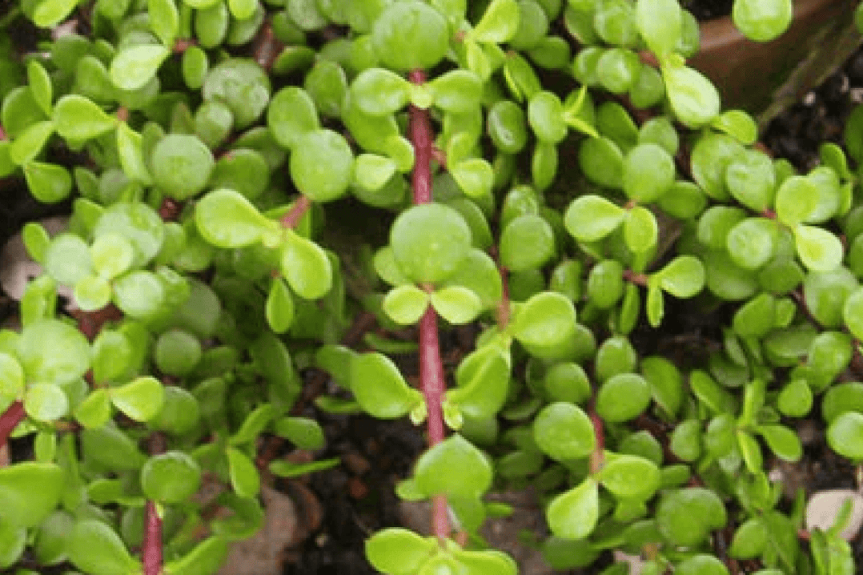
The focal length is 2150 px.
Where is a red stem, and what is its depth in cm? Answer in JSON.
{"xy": [430, 314], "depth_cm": 39.6}
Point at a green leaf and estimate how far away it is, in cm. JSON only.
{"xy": [25, 492], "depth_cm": 36.8}
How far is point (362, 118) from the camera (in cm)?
40.3
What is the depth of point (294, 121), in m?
0.410
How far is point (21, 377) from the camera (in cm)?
37.0
